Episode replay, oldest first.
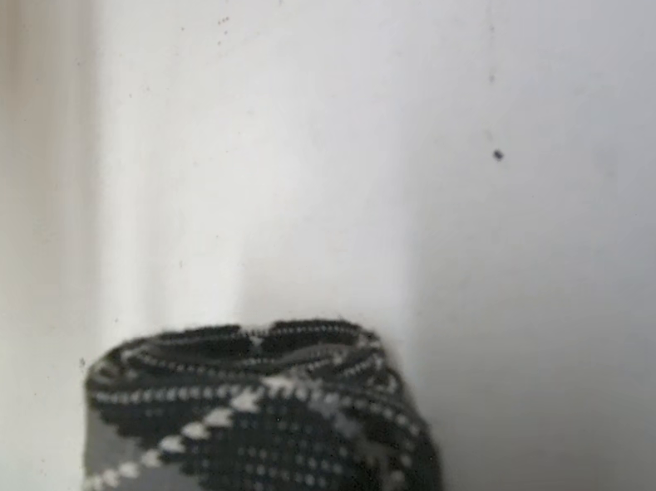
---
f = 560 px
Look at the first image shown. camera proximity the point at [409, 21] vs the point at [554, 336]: point at [554, 336]
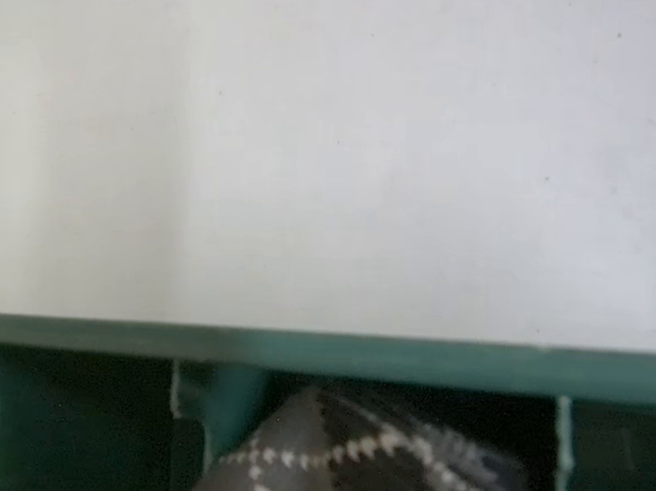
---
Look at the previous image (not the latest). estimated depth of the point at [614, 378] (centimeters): 8.8
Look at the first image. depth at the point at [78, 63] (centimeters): 20.8
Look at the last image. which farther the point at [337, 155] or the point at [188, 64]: point at [188, 64]
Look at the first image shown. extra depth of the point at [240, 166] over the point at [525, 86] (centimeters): 4.4
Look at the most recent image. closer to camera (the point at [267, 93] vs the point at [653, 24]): point at [653, 24]
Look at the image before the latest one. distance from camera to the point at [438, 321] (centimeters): 10.8
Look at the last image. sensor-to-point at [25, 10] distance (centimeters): 23.7
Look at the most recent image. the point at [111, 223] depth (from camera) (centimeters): 20.5
